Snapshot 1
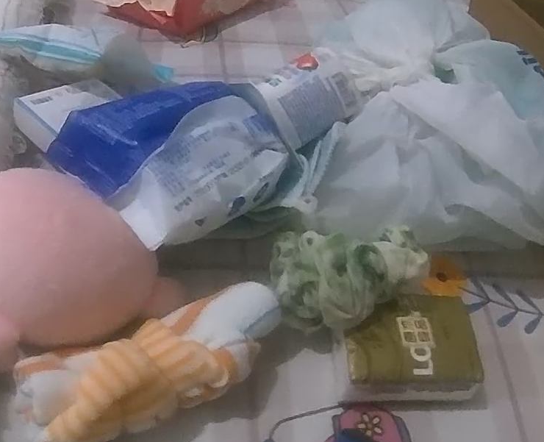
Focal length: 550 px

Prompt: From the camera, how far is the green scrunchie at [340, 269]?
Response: 25.3 centimeters

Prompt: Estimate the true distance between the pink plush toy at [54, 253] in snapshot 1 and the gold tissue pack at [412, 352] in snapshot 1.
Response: 17.3 centimeters

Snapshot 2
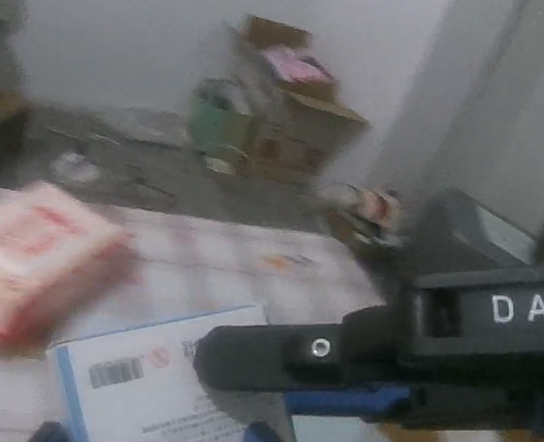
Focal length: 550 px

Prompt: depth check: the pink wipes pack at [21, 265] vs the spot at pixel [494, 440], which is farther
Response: the spot at pixel [494, 440]

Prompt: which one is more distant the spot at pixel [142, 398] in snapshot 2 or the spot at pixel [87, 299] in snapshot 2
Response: the spot at pixel [87, 299] in snapshot 2

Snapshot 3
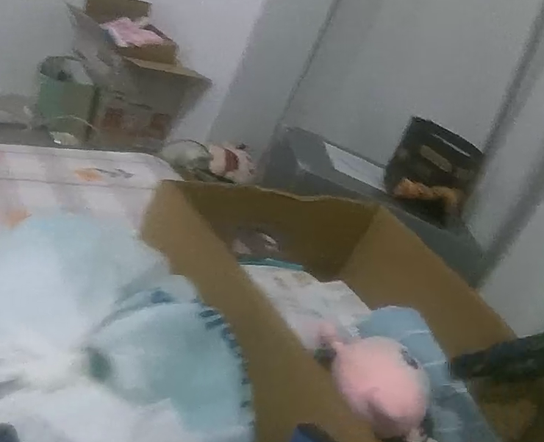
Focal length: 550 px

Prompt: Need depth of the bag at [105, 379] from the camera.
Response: 24.3 centimeters

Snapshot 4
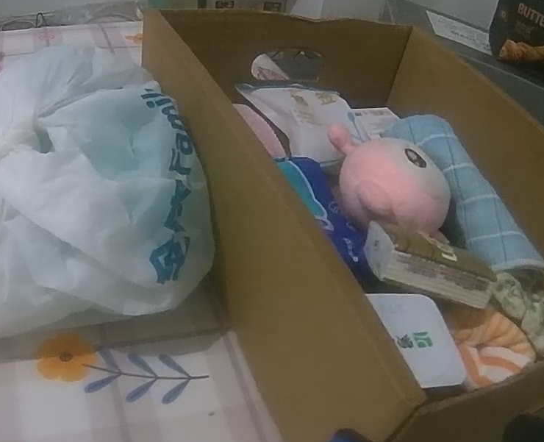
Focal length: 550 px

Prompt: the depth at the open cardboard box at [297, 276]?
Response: 25.2 centimeters

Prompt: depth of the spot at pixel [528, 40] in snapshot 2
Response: 154.6 centimeters

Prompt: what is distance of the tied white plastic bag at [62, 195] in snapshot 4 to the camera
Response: 25.9 centimeters

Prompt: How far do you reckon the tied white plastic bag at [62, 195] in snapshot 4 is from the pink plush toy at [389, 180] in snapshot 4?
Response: 22.0 centimeters

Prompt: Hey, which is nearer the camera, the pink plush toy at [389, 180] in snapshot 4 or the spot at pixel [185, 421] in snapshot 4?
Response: the spot at pixel [185, 421] in snapshot 4

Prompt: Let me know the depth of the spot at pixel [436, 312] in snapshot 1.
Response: 27.2 centimeters

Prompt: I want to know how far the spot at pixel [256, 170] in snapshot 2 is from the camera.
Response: 187.4 centimeters

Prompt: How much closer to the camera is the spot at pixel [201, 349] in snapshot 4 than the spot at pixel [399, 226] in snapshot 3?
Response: 25.4 centimeters

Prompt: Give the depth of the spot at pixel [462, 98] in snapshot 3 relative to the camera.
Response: 146.5 centimeters

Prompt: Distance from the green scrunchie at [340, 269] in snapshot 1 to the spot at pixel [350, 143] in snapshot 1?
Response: 9.2 centimeters

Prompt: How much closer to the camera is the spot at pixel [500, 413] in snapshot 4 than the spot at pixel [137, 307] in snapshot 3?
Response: 5.1 centimeters

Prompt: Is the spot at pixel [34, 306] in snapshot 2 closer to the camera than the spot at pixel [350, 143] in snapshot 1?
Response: no

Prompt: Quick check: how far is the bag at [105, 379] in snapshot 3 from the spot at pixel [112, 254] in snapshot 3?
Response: 9.1 centimeters

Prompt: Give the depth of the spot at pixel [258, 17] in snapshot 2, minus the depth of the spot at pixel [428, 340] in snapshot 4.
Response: 163.7 centimeters

